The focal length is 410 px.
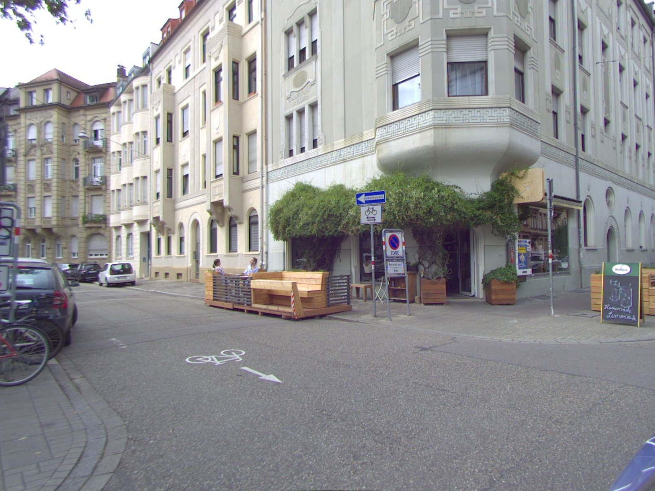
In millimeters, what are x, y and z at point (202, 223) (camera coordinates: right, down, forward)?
(-7381, -1272, 23997)

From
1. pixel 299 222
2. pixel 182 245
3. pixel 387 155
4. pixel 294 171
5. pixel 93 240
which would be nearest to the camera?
pixel 387 155

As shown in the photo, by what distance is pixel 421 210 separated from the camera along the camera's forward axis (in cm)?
1071

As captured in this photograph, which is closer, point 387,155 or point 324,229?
point 387,155

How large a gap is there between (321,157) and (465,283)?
22.8ft

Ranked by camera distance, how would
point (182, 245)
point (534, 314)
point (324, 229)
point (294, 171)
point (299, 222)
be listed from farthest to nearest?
point (182, 245) → point (294, 171) → point (299, 222) → point (324, 229) → point (534, 314)

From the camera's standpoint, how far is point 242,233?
2030 centimetres

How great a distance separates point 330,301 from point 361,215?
3.45 m

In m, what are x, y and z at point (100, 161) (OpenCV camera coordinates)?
(-24.36, -8.64, 43.78)

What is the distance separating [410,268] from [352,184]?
148 inches

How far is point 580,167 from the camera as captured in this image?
15.9 meters

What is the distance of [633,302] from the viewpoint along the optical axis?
8.11 meters

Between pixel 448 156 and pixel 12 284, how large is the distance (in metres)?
9.68

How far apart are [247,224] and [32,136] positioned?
116 ft

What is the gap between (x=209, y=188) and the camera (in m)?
21.3

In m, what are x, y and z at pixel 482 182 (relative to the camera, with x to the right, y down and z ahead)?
(4.36, -1.71, 11.34)

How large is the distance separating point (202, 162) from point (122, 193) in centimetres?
1526

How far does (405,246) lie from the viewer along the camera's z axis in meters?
10.2

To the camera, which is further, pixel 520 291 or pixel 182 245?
pixel 182 245

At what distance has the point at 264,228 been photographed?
1862cm

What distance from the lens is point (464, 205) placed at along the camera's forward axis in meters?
11.0

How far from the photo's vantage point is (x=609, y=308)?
331 inches

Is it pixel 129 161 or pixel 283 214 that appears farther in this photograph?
pixel 129 161
